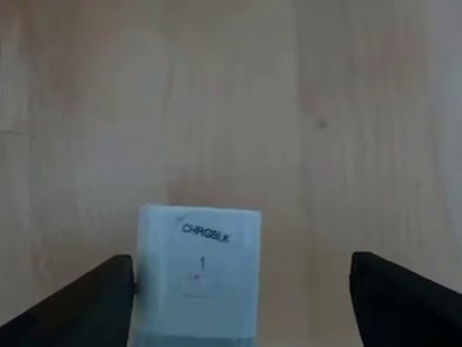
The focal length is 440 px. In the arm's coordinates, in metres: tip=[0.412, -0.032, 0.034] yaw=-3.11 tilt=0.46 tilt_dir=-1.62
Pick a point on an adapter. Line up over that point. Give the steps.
Adapter: pixel (197, 284)
Going straight down, the gripper lands at: (240, 264)
Offset right in the picture: about -0.010 m
Offset up in the picture: about -0.005 m
Picture right, in the arm's axes = (cos(yaw), sin(yaw)) = (cos(-3.11), sin(-3.11)) = (-1.000, -0.032)
Picture up, in the arm's axes = (-sin(yaw), cos(yaw)) = (0.032, -1.000)
Move = offset right * picture right + offset up * picture up = -0.010 * (-1.000, -0.032) + (-0.005) * (0.032, -1.000) = (0.010, 0.005) m
Goal = tip + move = (0.412, -0.032) + (0.010, 0.005) = (0.422, -0.027) m
Distance to move = sqrt(0.010^2 + 0.005^2) = 0.011 m
Lined up already (within 0.02 m)? 0.011 < 0.02, so yes
